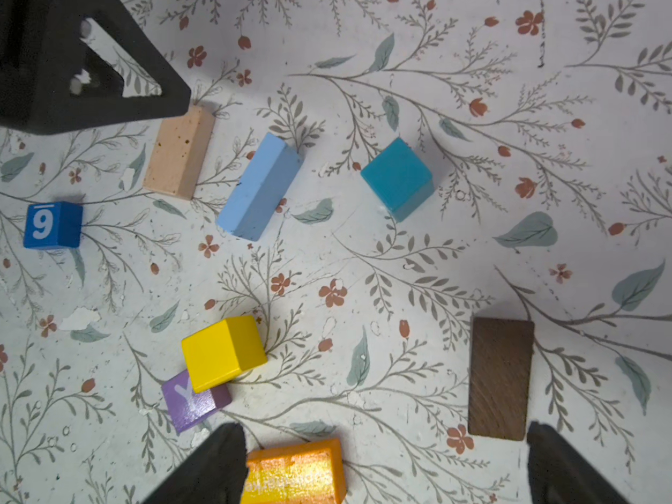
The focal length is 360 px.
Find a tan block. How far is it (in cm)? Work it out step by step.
Pixel: (184, 133)
Endpoints: (166, 194), (192, 105)
Size in pixels = √((192 − 166)² + (194 − 105)²) = 93 px
Real size ≈ 5.9 cm
Distance from the camera = focal length × real size / size in pixels = 360 × 5.9 / 93 = 22.8 cm
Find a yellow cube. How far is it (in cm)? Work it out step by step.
Pixel: (224, 350)
Endpoints: (211, 325), (234, 377)
Size in pixels = √((234 − 211)² + (377 − 325)²) = 57 px
Real size ≈ 3.0 cm
Distance from the camera = focal length × real size / size in pixels = 360 × 3.0 / 57 = 18.9 cm
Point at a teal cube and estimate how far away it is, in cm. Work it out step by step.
Pixel: (395, 173)
Endpoints: (379, 197), (421, 160)
Size in pixels = √((421 − 379)² + (197 − 160)²) = 56 px
Real size ≈ 3.0 cm
Distance from the camera = focal length × real size / size in pixels = 360 × 3.0 / 56 = 19.3 cm
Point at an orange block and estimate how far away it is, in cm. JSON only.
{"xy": [295, 477], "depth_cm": 19.5}
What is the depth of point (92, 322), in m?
0.249
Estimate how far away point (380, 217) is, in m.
0.224
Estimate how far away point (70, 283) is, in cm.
25.7
